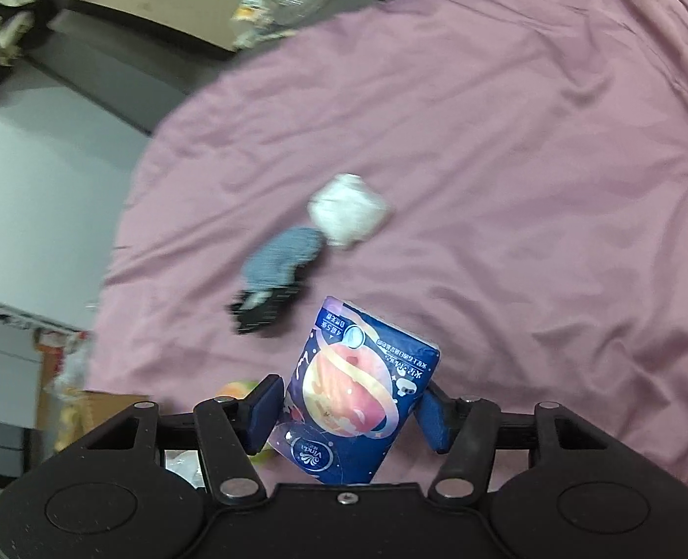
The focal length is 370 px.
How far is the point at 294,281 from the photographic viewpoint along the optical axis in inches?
9.44

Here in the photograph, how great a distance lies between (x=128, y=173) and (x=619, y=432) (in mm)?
1690

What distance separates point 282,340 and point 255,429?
15.5 centimetres

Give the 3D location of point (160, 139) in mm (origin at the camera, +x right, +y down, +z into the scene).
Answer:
(-308, -238, 533)

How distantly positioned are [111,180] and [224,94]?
1.169m

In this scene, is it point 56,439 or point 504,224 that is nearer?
point 504,224

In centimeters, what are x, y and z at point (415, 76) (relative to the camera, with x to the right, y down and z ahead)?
(5.8, -16.6, 26.3)

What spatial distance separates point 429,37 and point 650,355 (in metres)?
0.291

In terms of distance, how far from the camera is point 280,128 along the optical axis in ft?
1.134

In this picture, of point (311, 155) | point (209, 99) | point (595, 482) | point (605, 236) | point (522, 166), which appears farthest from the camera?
point (209, 99)

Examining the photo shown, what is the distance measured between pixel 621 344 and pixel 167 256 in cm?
42.1

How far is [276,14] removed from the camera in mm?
509

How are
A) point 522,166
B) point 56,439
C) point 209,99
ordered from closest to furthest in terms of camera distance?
1. point 522,166
2. point 209,99
3. point 56,439

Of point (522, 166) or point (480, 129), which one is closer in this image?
point (522, 166)

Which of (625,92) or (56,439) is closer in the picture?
(625,92)

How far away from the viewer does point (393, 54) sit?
0.926 feet

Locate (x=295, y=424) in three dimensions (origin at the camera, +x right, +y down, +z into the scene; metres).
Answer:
(-0.017, 0.051, 0.122)

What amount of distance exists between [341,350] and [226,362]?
0.190 m

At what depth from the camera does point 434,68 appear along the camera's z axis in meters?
0.254

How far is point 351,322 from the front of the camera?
4.68 inches

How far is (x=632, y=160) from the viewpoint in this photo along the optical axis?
0.161 metres

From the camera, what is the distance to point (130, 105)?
1.205m

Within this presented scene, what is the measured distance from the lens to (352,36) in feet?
1.054
